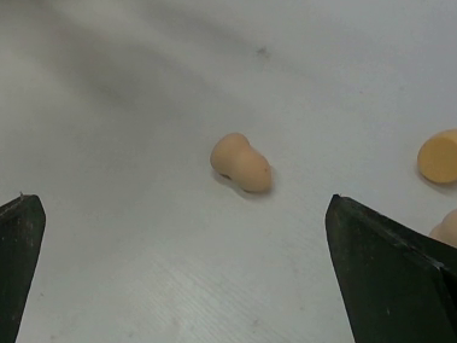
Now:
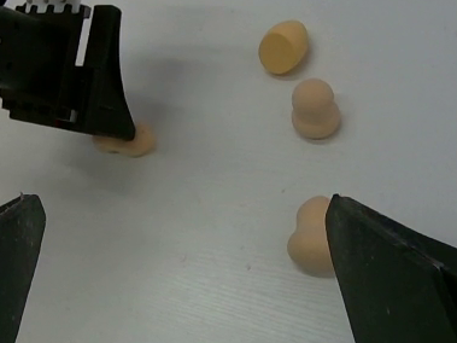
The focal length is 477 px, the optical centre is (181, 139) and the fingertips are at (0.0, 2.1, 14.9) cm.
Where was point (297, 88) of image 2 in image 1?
[454, 212]
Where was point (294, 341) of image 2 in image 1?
out of view
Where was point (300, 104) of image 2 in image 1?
[452, 232]
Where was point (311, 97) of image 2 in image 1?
out of view
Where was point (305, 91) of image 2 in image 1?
out of view
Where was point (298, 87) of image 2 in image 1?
[456, 212]
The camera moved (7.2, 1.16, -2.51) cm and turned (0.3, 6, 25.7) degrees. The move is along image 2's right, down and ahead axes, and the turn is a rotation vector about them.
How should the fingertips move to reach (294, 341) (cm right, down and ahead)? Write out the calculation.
Match in image 1: out of view, so can't triangulate
Estimated depth ≈ 33.0 cm
Right of the camera = (x − centre x) × depth / focal length = (294 − 181) × 33.0 / 477 = 7.8 cm
Down from the camera = (y − centre y) × depth / focal length = (341 − 139) × 33.0 / 477 = 14.0 cm
Offset = (right, down, depth) − fingertips = (7.8, 14.0, 33.0) − (0.0, 2.1, 14.9) = (7.8, 11.9, 18.1) cm
Between the fingers? no
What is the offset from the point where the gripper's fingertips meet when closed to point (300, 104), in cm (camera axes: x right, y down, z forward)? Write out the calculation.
Match in image 1: (452, 232)
Lens distortion: small
Without the rotation = (452, 232) rotated by (-0.3, -6, -25.7) degrees = (404, 120)
Shift in x = 404 − 300 = 104 px
Pixels from centre = 404 − 181 = 223 px
Depth = (focal length × move right − pixels from centre × move ahead) / shift = (477 × 7.2 − 223 × (-2.51)) / 104 = (3434.4 − (-559.73)) / 104 = 3994.13 / 104 = 38.4 cm
Right of the camera = (x − centre x) × depth / focal length = (300 − 181) × 38.4 / 477 = 9.6 cm
Down from the camera = (y − centre y) × depth / focal length = (104 − 139) × 38.4 / 477 = -2.8 cm
Offset = (right, down, depth) − fingertips = (9.6, -2.8, 38.4) − (0.0, 2.1, 14.9) = (9.6, -4.9, 23.5) cm
Between the fingers? no
